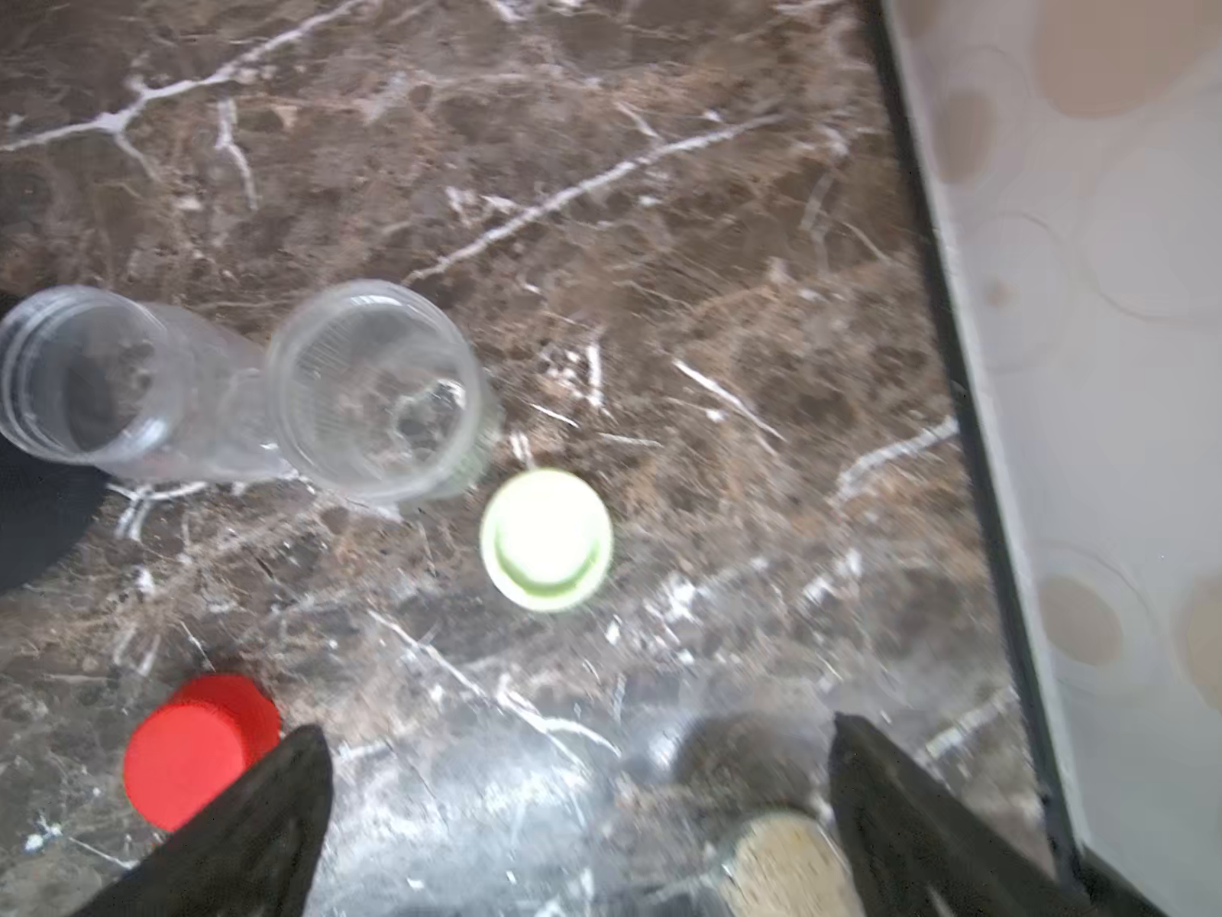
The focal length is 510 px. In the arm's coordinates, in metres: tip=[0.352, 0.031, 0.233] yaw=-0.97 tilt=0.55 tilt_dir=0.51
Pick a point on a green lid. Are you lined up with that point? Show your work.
Green lid: pixel (544, 523)
Spot straight below the gripper: (564, 576)
Offset right in the picture ≈ -0.012 m
Offset up in the picture ≈ 0.030 m
Picture right, in the arm's axes = (cos(yaw), sin(yaw)) = (cos(-0.97), sin(-0.97)) = (0.565, -0.825)
Picture up, in the arm's axes = (-sin(yaw), cos(yaw)) = (0.825, 0.565)
Move = offset right × picture right + offset up × picture up = -0.012 × (0.565, -0.825) + 0.030 × (0.825, 0.565) = (0.018, 0.027) m
Target = tip + move = (0.352, 0.031) + (0.018, 0.027) = (0.370, 0.058) m
Length of the move = √(0.018² + 0.027²) = 0.032 m
Lined up (within 0.02 m)? 0.032 ≥ 0.02, so no
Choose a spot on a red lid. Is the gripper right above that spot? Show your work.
Red lid: pixel (193, 746)
Spot straight below the gripper: (564, 576)
Offset right in the picture ≈ -0.199 m
Offset up in the picture ≈ -0.082 m
Picture right, in the arm's axes = (cos(yaw), sin(yaw)) = (cos(-0.97), sin(-0.97)) = (0.565, -0.825)
Picture up, in the arm's axes = (-sin(yaw), cos(yaw)) = (0.825, 0.565)
Move = offset right × picture right + offset up × picture up = -0.199 × (0.565, -0.825) + (-0.082) × (0.825, 0.565) = (-0.180, 0.118) m
Target = tip + move = (0.352, 0.031) + (-0.180, 0.118) = (0.172, 0.149) m
Length of the move = √((-0.180)² + 0.118²) = 0.215 m
Lined up (within 0.02 m)? 0.215 ≥ 0.02, so no
